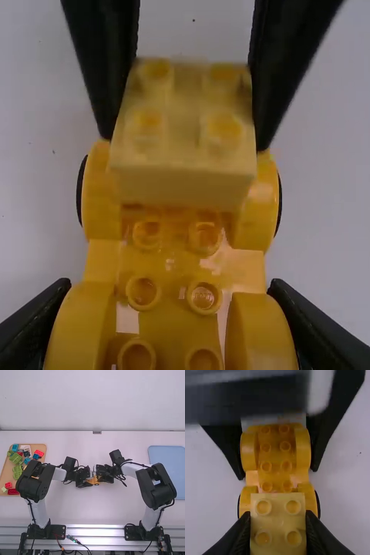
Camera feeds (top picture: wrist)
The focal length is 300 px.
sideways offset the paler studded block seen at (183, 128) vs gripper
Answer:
0.4 cm right
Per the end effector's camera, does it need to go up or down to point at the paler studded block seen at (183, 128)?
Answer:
up
